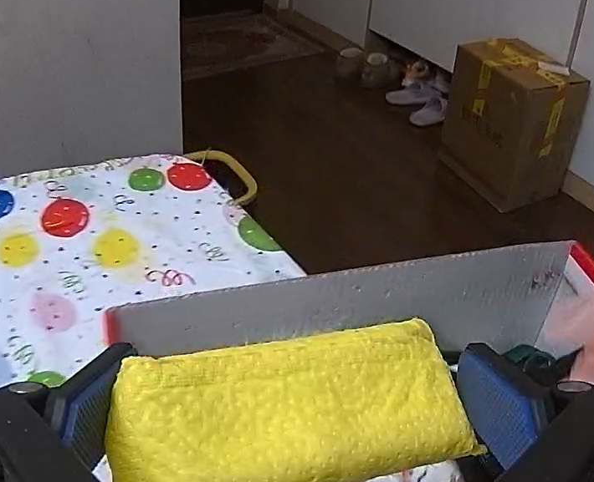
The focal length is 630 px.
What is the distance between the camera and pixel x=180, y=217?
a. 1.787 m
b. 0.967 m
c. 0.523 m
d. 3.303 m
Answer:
c
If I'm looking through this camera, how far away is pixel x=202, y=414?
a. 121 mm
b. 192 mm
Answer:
a
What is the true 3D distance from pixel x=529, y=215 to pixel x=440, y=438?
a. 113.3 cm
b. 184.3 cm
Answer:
b
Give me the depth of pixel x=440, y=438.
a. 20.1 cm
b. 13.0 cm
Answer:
b
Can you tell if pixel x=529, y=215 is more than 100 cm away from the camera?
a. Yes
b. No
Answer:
a
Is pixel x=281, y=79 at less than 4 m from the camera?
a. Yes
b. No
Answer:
a
